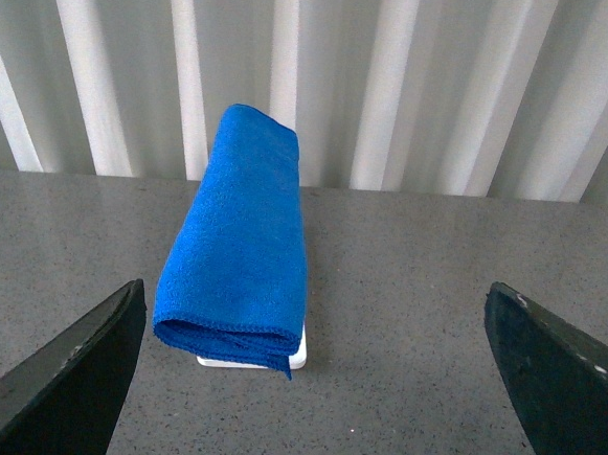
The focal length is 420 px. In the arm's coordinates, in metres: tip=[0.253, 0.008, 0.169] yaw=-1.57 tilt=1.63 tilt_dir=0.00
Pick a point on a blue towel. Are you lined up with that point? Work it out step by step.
Blue towel: at (230, 297)
Going straight down, the gripper lands: below the image
Offset right in the image ≈ -0.035 m
Offset up in the image ≈ 0.150 m
Image right, in the arm's axes = (cos(yaw), sin(yaw)) = (cos(-1.57), sin(-1.57)) = (0.001, -1.000)
Image up, in the arm's axes = (-sin(yaw), cos(yaw)) = (1.000, 0.001)
Move = offset right * image right + offset up * image up = -0.035 * (0.001, -1.000) + 0.150 * (1.000, 0.001) = (0.150, 0.035) m
Goal = tip + move = (0.253, 0.008) + (0.150, 0.035) = (0.403, 0.043) m
Length of the move = sqrt(0.150^2 + 0.035^2) = 0.154 m
Lined up (within 0.02 m)? 0.154 >= 0.02, so no
